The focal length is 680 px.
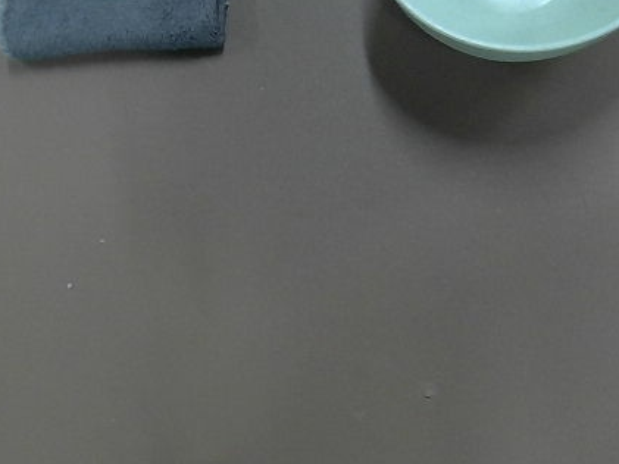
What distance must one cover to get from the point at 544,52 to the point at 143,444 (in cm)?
25.7

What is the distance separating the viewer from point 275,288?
1.087ft

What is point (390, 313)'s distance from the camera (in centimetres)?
32.0

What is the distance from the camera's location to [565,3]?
31.2cm

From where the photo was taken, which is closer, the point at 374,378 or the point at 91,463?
the point at 374,378

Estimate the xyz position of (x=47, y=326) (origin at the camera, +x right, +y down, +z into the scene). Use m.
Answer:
(-0.135, 0.049, 0.351)

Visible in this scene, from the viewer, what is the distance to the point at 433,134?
32.5 centimetres

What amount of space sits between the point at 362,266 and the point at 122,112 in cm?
15.0

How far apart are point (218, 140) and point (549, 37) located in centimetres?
16.3

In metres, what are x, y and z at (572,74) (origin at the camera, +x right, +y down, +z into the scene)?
(0.123, -0.074, 0.316)

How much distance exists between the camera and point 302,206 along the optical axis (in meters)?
0.33

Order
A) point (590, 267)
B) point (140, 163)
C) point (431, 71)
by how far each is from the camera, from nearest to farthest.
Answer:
point (590, 267)
point (431, 71)
point (140, 163)

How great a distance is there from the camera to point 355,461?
315mm

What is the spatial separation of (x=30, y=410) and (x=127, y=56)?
19.1cm

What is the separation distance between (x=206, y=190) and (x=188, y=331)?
71 mm

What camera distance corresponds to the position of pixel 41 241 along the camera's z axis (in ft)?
1.17

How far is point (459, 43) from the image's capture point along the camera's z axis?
0.907 feet

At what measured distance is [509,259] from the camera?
0.31 m

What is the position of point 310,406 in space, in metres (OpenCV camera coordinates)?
(0.001, 0.083, 0.322)

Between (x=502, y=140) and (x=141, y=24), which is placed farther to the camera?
(x=141, y=24)

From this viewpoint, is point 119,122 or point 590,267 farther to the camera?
point 119,122

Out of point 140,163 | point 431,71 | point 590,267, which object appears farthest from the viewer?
point 140,163
